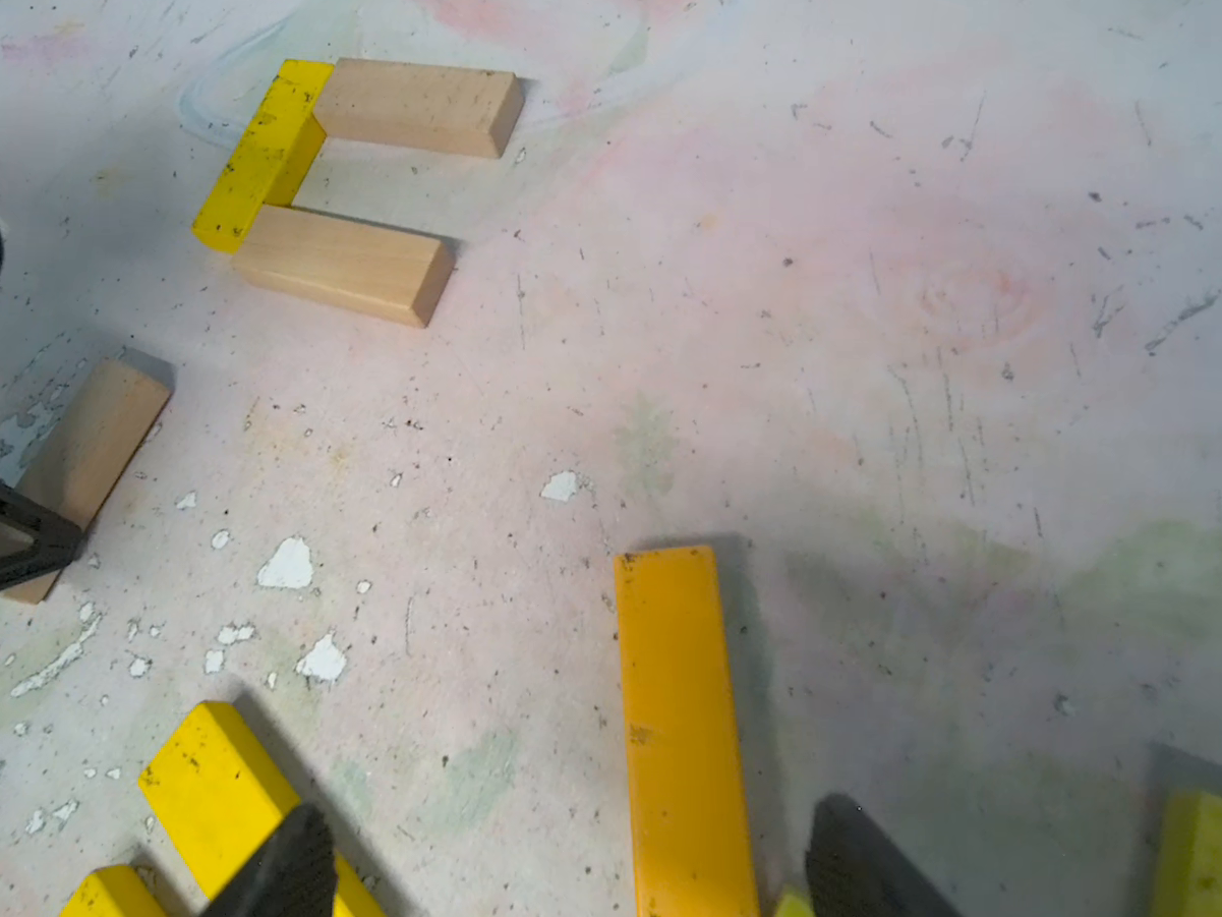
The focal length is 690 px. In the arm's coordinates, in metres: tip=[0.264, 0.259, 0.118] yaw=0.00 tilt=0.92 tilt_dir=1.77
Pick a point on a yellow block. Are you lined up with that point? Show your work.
Yellow block: pixel (682, 738)
Spot straight below the gripper: (645, 800)
Offset right in the picture: about 0.010 m
Offset up in the picture: about 0.014 m
Picture right, in the arm's axes = (cos(yaw), sin(yaw)) = (cos(0.00), sin(0.00)) = (1.000, 0.000)
Picture up, in the arm's axes = (-sin(yaw), cos(yaw)) = (0.000, 1.000)
Move = offset right * picture right + offset up * picture up = 0.010 * (1.000, 0.000) + 0.014 * (0.000, 1.000) = (0.010, 0.014) m
New position = tip + move = (0.264, 0.259) + (0.010, 0.014) = (0.274, 0.273) m
Length of the move = sqrt(0.010^2 + 0.014^2) = 0.017 m
Lined up (within 0.02 m)? 0.017 < 0.02, so yes
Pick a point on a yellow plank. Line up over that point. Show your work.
Yellow plank: pixel (282, 140)
Spot straight below the gripper: (645, 800)
Offset right in the picture: about -0.147 m
Offset up in the picture: about 0.242 m
Picture right, in the arm's axes = (cos(yaw), sin(yaw)) = (cos(0.00), sin(0.00)) = (1.000, 0.000)
Picture up, in the arm's axes = (-sin(yaw), cos(yaw)) = (0.000, 1.000)
Move = offset right * picture right + offset up * picture up = -0.147 * (1.000, 0.000) + 0.242 * (0.000, 1.000) = (-0.147, 0.242) m
New position = tip + move = (0.264, 0.259) + (-0.147, 0.242) = (0.117, 0.501) m
Length of the move = sqrt((-0.147)^2 + 0.242^2) = 0.283 m
Already lined up (within 0.02 m)? 0.283 >= 0.02, so no
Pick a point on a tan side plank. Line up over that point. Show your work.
Tan side plank: pixel (452, 111)
Spot straight below the gripper: (645, 800)
Offset right in the picture: about -0.067 m
Offset up in the picture: about 0.237 m
Picture right, in the arm's axes = (cos(yaw), sin(yaw)) = (cos(0.00), sin(0.00)) = (1.000, 0.000)
Picture up, in the arm's axes = (-sin(yaw), cos(yaw)) = (0.000, 1.000)
Move = offset right * picture right + offset up * picture up = -0.067 * (1.000, 0.000) + 0.237 * (0.000, 1.000) = (-0.067, 0.237) m
New position = tip + move = (0.264, 0.259) + (-0.067, 0.237) = (0.197, 0.496) m
Length of the move = sqrt((-0.067)^2 + 0.237^2) = 0.246 m
Already lined up (within 0.02 m)? 0.246 >= 0.02, so no
